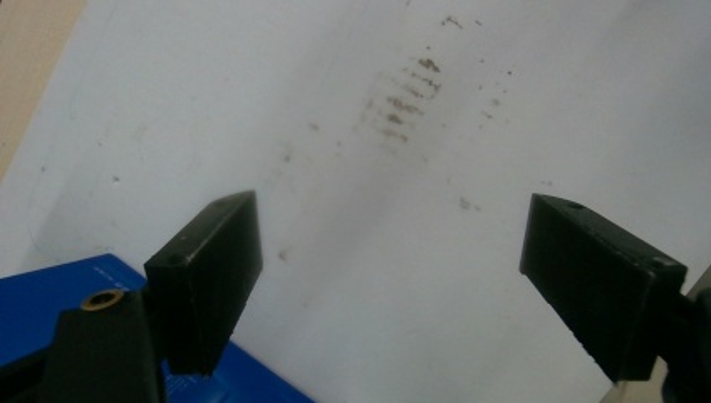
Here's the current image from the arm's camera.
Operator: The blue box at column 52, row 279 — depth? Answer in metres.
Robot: 0.244 m.
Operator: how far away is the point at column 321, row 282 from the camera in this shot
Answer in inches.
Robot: 11.1 in.
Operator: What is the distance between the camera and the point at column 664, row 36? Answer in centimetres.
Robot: 24.1 cm.
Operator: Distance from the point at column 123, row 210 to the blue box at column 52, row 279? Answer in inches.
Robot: 2.9 in.
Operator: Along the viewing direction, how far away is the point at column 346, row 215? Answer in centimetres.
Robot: 27.6 cm.
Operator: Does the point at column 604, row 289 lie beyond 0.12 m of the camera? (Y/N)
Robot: N.
